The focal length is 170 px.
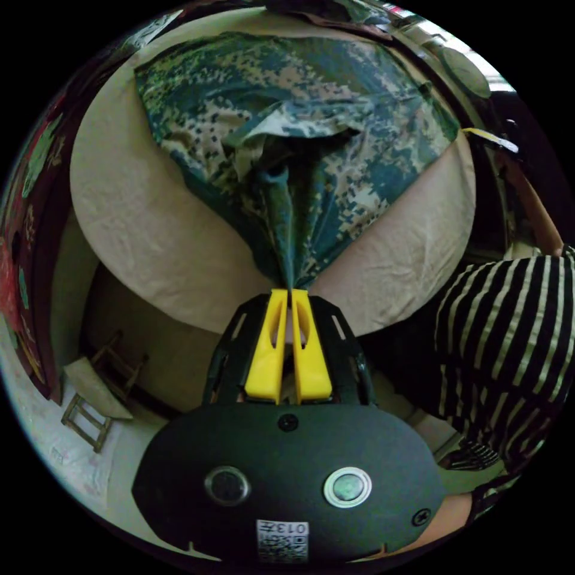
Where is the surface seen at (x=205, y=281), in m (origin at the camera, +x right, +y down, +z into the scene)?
(-0.107, -0.014, 0.192)

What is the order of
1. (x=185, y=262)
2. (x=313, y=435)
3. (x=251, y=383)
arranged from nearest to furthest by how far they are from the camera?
(x=313, y=435) → (x=251, y=383) → (x=185, y=262)

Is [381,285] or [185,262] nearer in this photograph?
[185,262]

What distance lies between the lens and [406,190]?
213mm

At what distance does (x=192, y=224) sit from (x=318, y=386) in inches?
7.99

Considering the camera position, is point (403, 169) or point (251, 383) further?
point (403, 169)

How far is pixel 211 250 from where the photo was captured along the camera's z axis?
183mm

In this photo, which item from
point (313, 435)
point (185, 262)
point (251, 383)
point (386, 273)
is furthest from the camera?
point (386, 273)

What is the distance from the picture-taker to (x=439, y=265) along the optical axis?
0.926ft

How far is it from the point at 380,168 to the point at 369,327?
26.2cm

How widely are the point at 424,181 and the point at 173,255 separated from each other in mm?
436

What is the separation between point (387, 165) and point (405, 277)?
7.60 inches

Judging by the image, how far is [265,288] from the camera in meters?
0.213

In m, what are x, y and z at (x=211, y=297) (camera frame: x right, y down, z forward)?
(-0.102, 0.006, 0.200)

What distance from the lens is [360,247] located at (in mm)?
226

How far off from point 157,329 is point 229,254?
128.2 centimetres

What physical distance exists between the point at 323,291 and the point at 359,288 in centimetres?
6.1

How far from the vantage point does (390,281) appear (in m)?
0.255

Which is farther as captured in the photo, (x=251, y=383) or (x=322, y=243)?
(x=322, y=243)

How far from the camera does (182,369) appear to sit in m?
1.126

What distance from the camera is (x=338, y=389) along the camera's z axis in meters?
0.061

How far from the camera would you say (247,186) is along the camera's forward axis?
0.164 metres

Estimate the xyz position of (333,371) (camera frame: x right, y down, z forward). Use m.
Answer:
(0.019, 0.035, 0.068)
